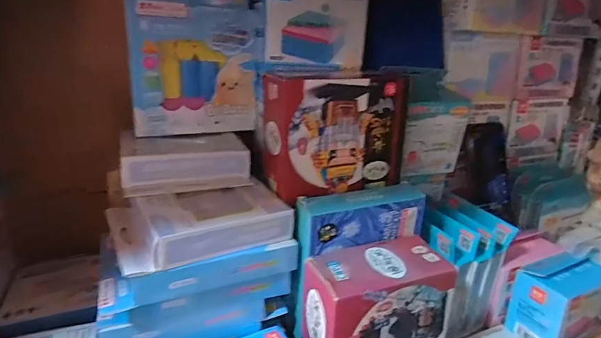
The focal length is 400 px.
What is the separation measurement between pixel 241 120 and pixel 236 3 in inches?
5.99

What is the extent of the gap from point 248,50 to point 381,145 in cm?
21.1

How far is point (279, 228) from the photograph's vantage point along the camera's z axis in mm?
402

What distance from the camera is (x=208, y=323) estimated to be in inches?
16.26

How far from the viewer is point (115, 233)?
16.06 inches

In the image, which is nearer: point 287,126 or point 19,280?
point 287,126

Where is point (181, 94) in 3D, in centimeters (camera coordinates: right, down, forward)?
(-14.7, -9.2, 49.7)

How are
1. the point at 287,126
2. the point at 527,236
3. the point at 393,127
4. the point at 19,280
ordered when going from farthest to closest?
the point at 527,236 → the point at 19,280 → the point at 393,127 → the point at 287,126

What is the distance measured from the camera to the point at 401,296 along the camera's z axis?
380 mm

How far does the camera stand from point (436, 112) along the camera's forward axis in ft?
1.605

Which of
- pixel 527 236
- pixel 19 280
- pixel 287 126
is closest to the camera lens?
pixel 287 126

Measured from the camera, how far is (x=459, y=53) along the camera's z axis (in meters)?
0.541

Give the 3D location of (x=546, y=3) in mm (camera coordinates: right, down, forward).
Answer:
(343, -230, 531)

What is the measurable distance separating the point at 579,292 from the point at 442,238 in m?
0.254

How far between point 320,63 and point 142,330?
34.4cm

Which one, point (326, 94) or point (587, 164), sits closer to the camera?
point (326, 94)

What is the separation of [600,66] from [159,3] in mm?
703

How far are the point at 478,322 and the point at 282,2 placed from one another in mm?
476

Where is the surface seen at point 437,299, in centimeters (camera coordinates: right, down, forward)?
(14.1, 13.5, 40.3)

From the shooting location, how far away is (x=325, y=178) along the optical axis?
0.441 metres

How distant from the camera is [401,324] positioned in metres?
0.394

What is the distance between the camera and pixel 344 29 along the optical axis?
0.470 metres

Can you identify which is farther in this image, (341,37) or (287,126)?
(341,37)
